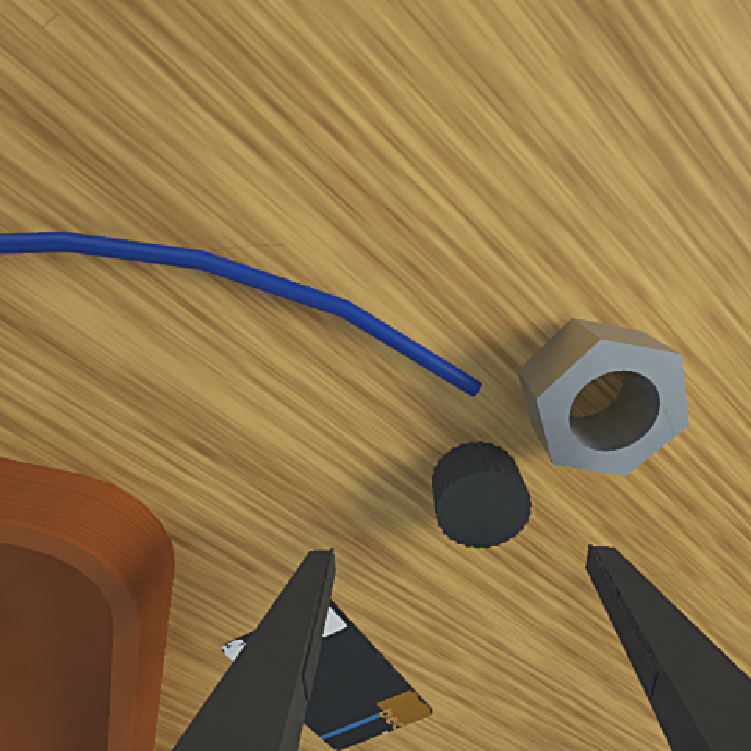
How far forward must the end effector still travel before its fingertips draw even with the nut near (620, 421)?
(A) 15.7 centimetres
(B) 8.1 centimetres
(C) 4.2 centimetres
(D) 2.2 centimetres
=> D
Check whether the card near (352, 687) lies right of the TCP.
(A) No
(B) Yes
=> A
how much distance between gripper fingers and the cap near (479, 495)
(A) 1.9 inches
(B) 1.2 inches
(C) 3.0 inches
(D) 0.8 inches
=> D
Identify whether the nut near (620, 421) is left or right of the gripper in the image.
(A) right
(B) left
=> A
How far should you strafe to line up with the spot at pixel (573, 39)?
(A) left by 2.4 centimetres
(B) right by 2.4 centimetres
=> B
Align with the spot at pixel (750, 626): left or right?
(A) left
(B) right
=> B
